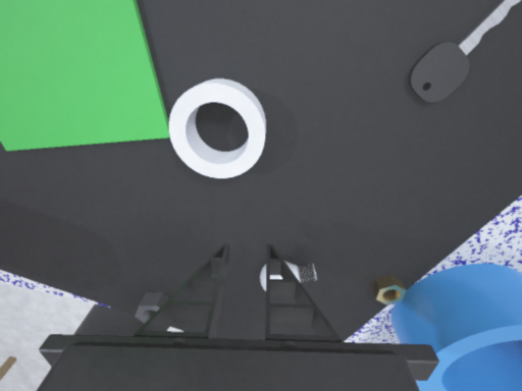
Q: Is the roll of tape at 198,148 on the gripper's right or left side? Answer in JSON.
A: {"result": "left"}
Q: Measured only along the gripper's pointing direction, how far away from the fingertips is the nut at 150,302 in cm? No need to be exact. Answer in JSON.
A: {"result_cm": 3}
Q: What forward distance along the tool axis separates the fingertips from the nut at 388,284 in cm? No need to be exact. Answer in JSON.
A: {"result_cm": 3}
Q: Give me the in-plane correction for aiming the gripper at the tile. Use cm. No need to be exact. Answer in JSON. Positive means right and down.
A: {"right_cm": -9, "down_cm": -8}
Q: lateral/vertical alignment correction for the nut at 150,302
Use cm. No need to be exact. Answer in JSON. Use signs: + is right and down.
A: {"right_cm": -8, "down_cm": 9}
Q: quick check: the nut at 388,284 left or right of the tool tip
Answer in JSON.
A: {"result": "right"}
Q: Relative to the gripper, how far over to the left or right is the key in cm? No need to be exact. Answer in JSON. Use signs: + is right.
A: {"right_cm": 10}
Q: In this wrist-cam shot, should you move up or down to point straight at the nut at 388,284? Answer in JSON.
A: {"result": "down"}
